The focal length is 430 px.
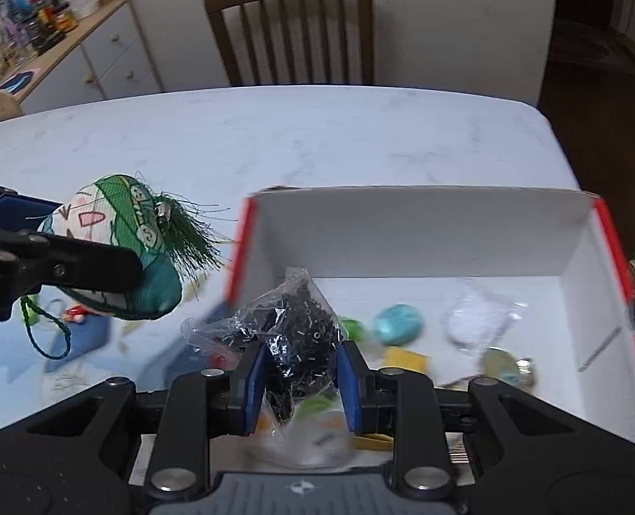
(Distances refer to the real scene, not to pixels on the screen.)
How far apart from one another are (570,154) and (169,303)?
5.857 feet

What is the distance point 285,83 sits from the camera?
1.206 m

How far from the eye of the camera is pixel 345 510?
0.051m

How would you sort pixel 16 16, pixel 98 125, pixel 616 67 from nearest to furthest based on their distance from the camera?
pixel 98 125 < pixel 16 16 < pixel 616 67

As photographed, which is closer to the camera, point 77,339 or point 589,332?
point 589,332

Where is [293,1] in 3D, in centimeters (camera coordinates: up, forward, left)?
(69.0, 101.8, 6.0)

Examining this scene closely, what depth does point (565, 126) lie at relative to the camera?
1.626m

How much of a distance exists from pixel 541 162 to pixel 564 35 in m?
2.474

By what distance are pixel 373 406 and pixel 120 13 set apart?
53.73 inches

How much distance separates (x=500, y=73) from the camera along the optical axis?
1.187 meters

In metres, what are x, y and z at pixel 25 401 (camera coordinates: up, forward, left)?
(-0.147, 0.344, 0.292)

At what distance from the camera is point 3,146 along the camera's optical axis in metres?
0.660

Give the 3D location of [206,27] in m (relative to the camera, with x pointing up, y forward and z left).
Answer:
(0.710, 1.169, 0.337)

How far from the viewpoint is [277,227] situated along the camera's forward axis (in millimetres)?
346

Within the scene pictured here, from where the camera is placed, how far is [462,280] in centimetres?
37.8

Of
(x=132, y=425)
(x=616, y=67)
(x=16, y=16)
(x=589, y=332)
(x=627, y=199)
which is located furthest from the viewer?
(x=616, y=67)

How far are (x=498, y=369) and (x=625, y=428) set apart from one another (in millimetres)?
110

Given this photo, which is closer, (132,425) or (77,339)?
(132,425)

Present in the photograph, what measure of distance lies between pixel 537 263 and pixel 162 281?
0.320m

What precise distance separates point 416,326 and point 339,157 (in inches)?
9.48

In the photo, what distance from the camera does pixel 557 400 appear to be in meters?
0.299

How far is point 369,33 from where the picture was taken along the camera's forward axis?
3.312ft

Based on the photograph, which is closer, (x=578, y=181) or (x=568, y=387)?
(x=568, y=387)
